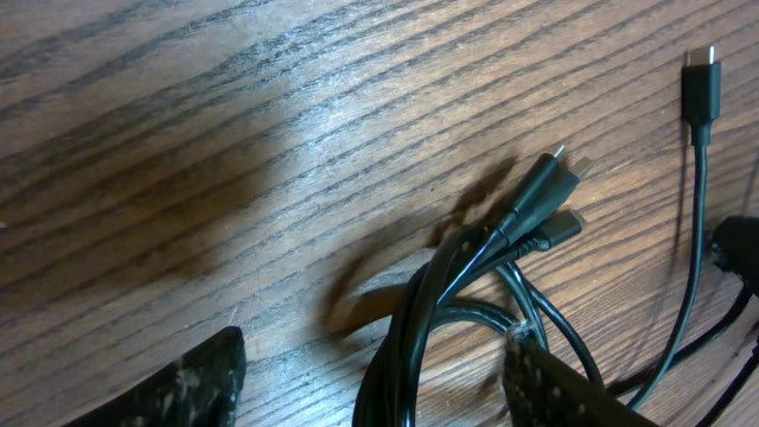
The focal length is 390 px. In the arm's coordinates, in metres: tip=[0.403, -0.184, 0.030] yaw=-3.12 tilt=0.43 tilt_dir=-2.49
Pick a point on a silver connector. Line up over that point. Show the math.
Silver connector: at (702, 55)
Spot straight below the gripper: (339, 292)
Error right in the image: about 0.161 m
Error up in the image: about 0.088 m
Image right, in the arm's axes = (cos(yaw), sin(yaw)) = (cos(-3.12), sin(-3.12)) = (-1.000, -0.022)
Image up, in the arm's axes = (-sin(yaw), cos(yaw)) = (0.022, -1.000)
Move = error right * image right + error up * image up = 0.161 * (-1.000, -0.022) + 0.088 * (0.022, -1.000) = (-0.159, -0.092) m
Target = tip + move = (0.403, -0.184) + (-0.159, -0.092) = (0.244, -0.276) m
Length of the move = sqrt((-0.159)^2 + (-0.092)^2) = 0.184 m
Lined up to begin with (within 0.02 m)? 0.184 >= 0.02, so no
